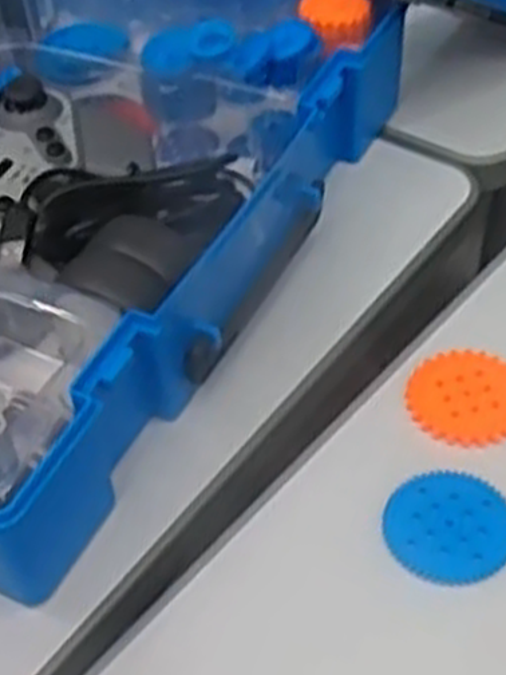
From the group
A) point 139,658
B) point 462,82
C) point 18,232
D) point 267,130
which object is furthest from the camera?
point 462,82

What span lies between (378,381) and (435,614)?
0.117 metres

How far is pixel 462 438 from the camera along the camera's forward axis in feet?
1.502

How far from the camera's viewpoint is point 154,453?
1.521 ft

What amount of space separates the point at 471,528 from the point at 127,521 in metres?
0.139

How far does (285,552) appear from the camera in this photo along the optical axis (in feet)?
1.404

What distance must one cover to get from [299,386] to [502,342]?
0.093 metres

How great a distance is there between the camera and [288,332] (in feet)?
1.644

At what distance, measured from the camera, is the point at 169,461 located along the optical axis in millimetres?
459

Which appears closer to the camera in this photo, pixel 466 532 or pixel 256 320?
pixel 466 532

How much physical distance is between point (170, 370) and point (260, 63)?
0.590 feet

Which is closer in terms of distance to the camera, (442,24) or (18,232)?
(18,232)

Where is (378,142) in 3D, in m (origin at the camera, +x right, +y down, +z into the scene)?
(0.067, -0.105, 0.601)

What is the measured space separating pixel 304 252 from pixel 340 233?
0.075ft

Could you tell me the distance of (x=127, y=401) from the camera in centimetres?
43.2

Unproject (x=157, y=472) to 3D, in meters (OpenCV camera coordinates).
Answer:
(-0.041, 0.058, 0.456)

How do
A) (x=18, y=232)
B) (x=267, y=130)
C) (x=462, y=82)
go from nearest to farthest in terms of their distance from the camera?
(x=18, y=232) → (x=267, y=130) → (x=462, y=82)

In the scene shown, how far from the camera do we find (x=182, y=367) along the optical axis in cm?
45.6

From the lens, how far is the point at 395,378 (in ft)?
1.581

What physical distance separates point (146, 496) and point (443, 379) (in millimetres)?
140

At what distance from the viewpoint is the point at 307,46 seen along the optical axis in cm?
54.4

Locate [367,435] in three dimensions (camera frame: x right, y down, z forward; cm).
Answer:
(4.9, 4.3, 46.2)

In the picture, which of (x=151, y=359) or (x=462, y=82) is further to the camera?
(x=462, y=82)
